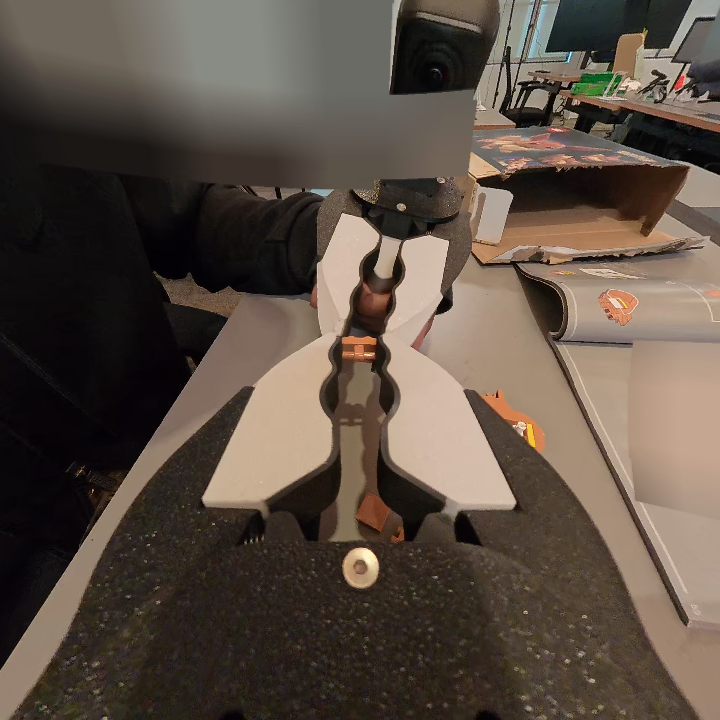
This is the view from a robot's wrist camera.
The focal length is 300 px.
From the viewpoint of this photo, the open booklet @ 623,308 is 0.235 metres away.
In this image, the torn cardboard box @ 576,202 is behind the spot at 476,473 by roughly 0.414 metres.
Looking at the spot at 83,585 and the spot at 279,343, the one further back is the spot at 279,343.
